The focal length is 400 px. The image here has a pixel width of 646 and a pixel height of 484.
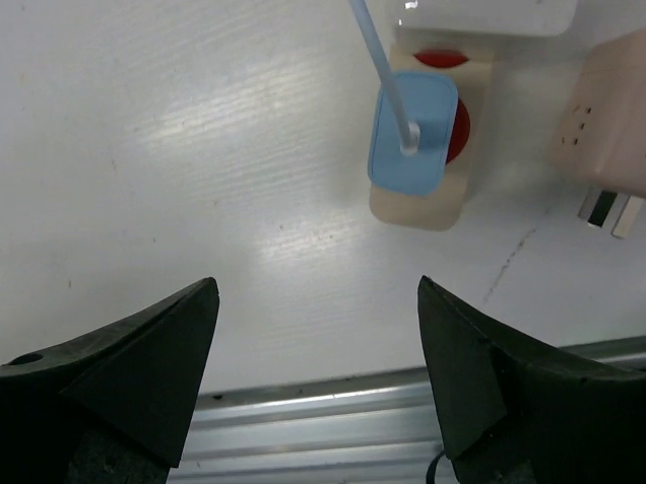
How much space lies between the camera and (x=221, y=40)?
22.5 cm

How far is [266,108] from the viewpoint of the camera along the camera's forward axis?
9.09 inches

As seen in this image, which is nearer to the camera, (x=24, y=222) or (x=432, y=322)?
(x=432, y=322)

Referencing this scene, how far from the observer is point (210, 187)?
0.255 meters

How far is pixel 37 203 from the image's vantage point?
29.5 centimetres

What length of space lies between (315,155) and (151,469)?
17.5 centimetres

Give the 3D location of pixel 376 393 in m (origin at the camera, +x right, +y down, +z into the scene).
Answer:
(0.036, 0.103, 0.271)

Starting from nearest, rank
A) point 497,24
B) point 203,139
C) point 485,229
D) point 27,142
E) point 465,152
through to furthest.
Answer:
point 497,24
point 465,152
point 485,229
point 203,139
point 27,142

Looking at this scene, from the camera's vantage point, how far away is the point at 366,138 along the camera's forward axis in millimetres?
222

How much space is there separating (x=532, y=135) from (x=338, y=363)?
0.183 metres

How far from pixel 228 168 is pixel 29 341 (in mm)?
251

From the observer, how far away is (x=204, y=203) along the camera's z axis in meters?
0.260

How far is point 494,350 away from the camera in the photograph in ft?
0.268

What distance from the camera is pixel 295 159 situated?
236 mm

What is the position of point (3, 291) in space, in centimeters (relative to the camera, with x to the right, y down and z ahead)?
(-26.5, 4.1, 33.2)

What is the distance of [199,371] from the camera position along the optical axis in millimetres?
132

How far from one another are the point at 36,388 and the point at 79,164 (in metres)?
0.259

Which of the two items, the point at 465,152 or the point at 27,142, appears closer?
the point at 465,152

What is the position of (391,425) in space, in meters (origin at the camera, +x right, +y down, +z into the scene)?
(0.048, 0.128, 0.276)

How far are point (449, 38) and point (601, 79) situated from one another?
7.1cm

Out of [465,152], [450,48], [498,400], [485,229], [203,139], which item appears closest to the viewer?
[498,400]

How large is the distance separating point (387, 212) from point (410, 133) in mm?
84
